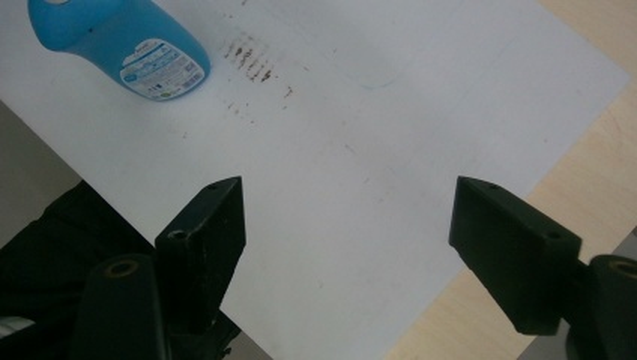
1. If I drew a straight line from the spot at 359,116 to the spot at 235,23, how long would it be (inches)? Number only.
7.3
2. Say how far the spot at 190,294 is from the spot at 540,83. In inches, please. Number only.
16.7
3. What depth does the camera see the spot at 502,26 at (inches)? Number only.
14.5
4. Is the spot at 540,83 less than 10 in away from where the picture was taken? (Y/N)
N
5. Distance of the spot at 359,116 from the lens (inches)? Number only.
14.7
